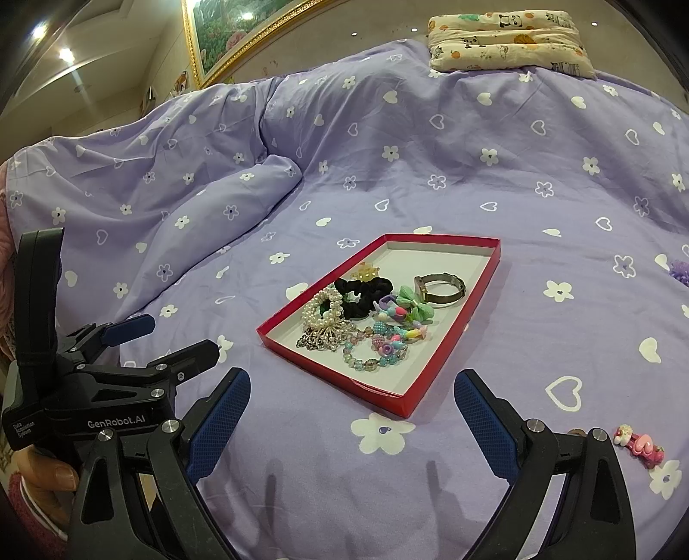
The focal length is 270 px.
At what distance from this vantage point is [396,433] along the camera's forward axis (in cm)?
16.3

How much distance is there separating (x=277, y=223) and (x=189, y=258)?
0.26 meters

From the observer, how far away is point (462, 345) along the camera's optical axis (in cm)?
23.4

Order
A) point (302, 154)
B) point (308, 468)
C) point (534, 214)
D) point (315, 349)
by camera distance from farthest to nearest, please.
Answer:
1. point (302, 154)
2. point (534, 214)
3. point (315, 349)
4. point (308, 468)

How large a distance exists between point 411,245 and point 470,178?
24.3 centimetres

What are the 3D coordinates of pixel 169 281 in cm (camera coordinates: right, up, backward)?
(-44.8, 3.6, -54.9)

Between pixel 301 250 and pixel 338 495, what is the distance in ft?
1.50

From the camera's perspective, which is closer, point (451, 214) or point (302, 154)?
point (451, 214)

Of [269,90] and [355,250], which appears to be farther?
[269,90]

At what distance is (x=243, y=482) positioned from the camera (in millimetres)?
152

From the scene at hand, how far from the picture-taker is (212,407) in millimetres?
82

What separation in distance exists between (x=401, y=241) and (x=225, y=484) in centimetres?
43.1

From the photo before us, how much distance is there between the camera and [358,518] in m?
0.12

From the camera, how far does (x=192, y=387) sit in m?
0.28

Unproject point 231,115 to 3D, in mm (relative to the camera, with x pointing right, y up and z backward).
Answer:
(-449, 680, -759)

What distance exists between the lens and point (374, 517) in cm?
11.7

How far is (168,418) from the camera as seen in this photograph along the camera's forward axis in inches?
3.58

